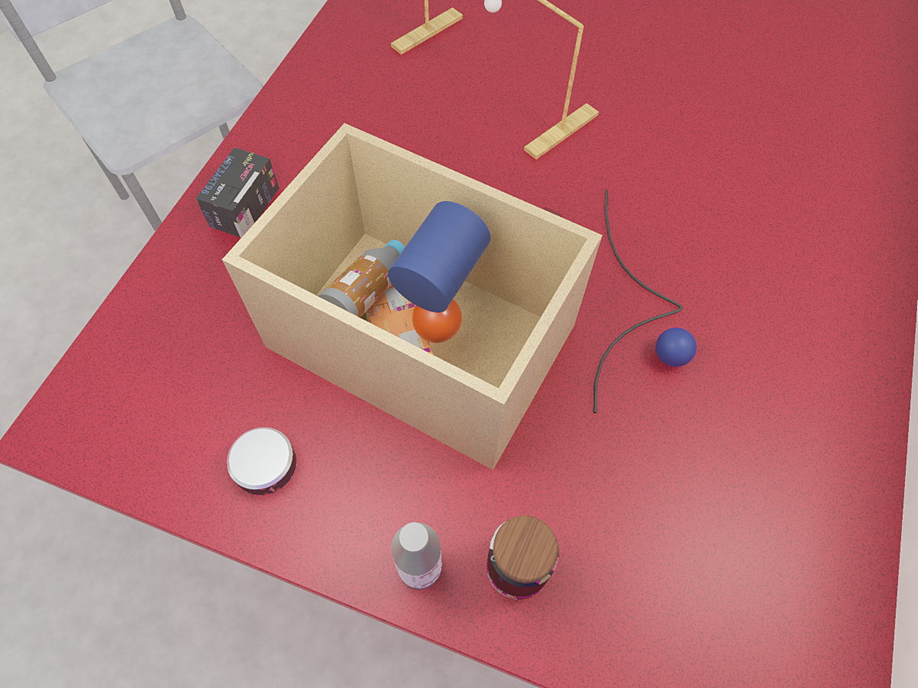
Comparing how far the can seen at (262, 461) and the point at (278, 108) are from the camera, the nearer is the can seen at (262, 461).
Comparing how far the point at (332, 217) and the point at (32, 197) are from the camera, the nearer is the point at (332, 217).
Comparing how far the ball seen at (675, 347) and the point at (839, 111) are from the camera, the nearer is the ball seen at (675, 347).
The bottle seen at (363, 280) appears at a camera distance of 90.0 centimetres.
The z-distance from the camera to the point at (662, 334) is 98.6 centimetres.
